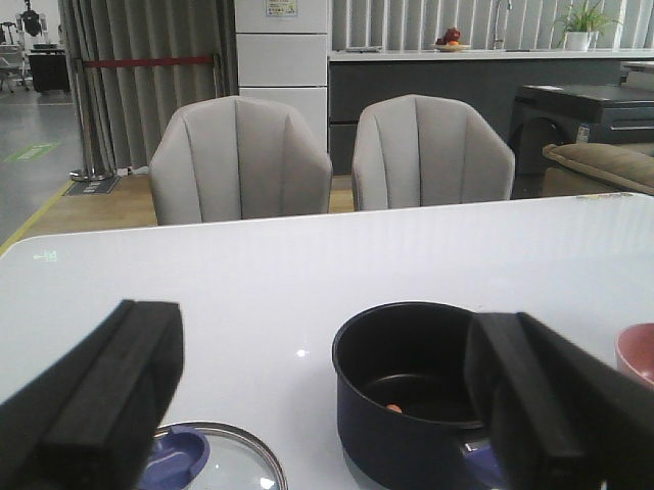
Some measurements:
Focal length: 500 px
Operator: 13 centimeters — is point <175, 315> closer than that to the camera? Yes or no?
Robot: yes
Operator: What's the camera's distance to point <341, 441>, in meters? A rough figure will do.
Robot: 0.45 meters, roughly.
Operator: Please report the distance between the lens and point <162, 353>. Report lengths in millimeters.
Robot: I'd estimate 81 millimeters.
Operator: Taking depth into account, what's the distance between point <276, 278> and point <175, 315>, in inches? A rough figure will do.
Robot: approx 26 inches
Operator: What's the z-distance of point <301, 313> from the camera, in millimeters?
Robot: 646 millimeters.
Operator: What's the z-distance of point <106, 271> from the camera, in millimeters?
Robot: Approximately 758 millimeters.
